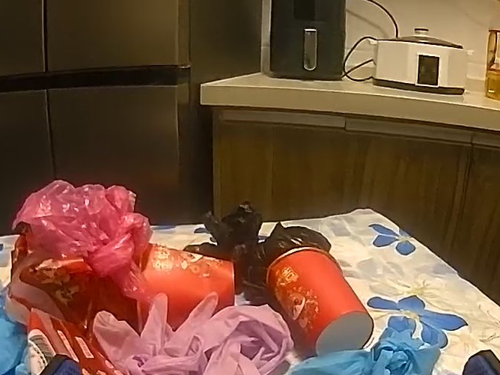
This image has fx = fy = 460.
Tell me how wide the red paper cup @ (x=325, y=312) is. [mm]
57 mm
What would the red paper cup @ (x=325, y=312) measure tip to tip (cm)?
9.7 cm
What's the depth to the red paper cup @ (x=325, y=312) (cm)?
34.8 cm
